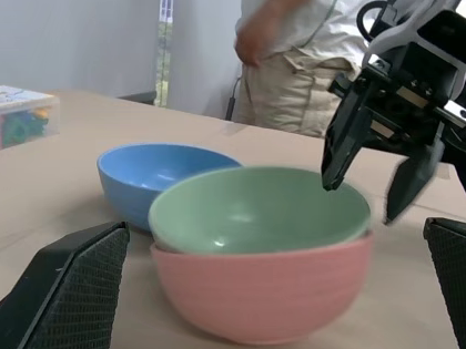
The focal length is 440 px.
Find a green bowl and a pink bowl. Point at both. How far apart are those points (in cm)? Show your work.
Green bowl: at (245, 211), depth: about 33.9 cm
Pink bowl: at (249, 299), depth: about 21.5 cm
Offset in the image plane: about 4.0 cm
Depth offset = 33.9 - 21.5 = 12.4 cm
Straight-line distance = sqrt(offset in the image plane^2 + depth offset^2) = sqrt(4.0^2 + 12.4^2) = 13.0 cm
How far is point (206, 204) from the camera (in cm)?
32.9
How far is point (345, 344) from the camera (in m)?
0.274
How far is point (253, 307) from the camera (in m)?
0.217
